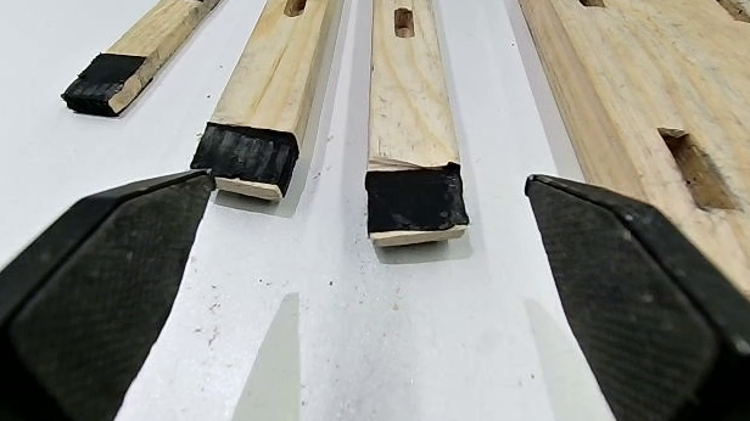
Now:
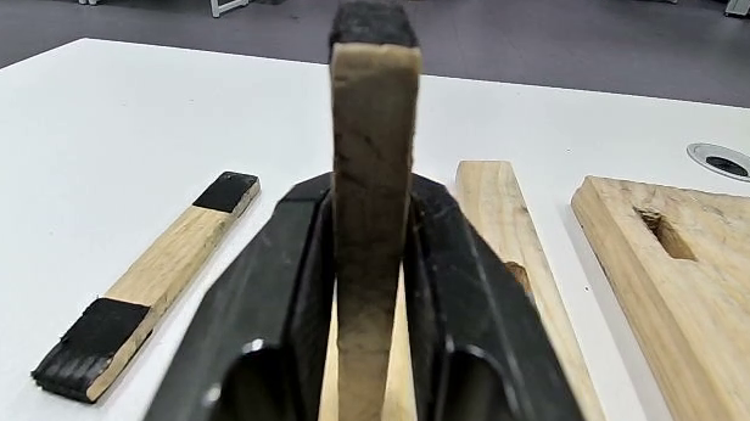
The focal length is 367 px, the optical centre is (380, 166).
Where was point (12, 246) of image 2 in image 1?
[17, 40]
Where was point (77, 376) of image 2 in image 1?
[98, 94]
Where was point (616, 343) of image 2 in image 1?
[528, 76]
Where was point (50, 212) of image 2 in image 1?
[42, 16]
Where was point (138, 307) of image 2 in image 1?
[135, 57]
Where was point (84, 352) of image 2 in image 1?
[99, 81]
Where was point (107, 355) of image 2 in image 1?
[119, 82]
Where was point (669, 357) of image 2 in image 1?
[562, 69]
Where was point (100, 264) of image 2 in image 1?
[97, 45]
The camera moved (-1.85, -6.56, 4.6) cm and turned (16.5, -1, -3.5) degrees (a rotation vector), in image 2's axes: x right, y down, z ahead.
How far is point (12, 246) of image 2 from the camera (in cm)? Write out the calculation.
Match in image 1: (17, 40)
Lens distortion: small
Corrected for the turn = (17, 40) rotated by (-16.5, 1, 3.5) degrees = (55, 132)
Parallax in y = 132 - 246 = -114 px
Pixels from centre = 132 - 166 = -34 px
Depth = (focal length · move down - pixels from centre · move ahead) / parallax = (367 · (-6.56) - (-34) · 4.6) / (-114) = (-2407.52 - (-156.4)) / (-114) = -2251.12 / (-114) = 19.7 cm
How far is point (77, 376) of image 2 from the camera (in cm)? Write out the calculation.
Match in image 1: (98, 94)
Lens distortion: small
Corrected for the turn = (98, 94) rotated by (-16.5, 1, 3.5) degrees = (115, 185)
Parallax in y = 185 - 376 = -191 px
Pixels from centre = 185 - 166 = 19 px
Depth = (focal length · move down - pixels from centre · move ahead) / parallax = (367 · (-6.56) - 19 · 4.6) / (-191) = (-2407.52 - 87.4) / (-191) = -2494.92 / (-191) = 13.1 cm
